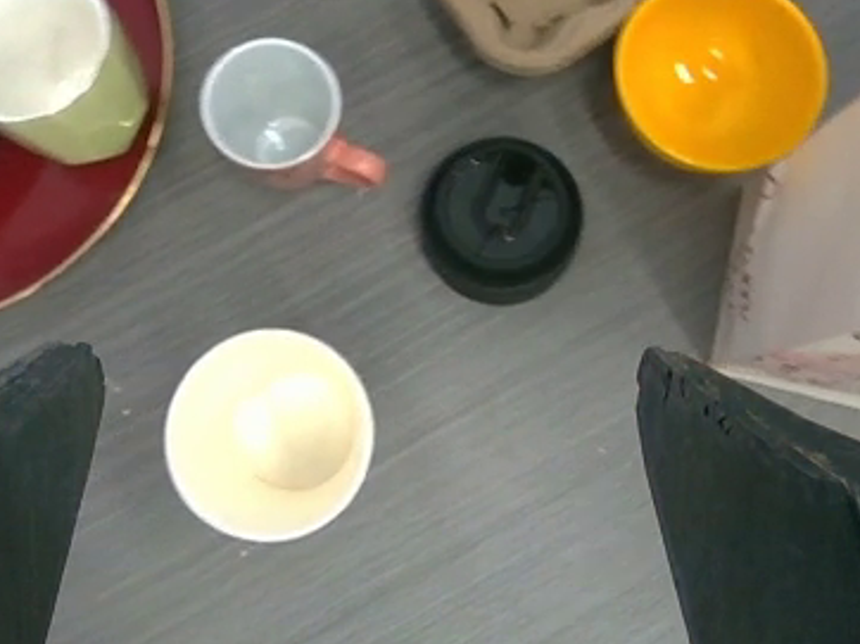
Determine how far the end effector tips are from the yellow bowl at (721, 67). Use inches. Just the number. 17
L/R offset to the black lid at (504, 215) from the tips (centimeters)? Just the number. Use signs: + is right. 7
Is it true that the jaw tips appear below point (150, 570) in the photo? no
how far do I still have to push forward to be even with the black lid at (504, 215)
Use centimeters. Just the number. 25
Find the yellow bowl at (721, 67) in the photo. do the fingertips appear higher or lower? lower
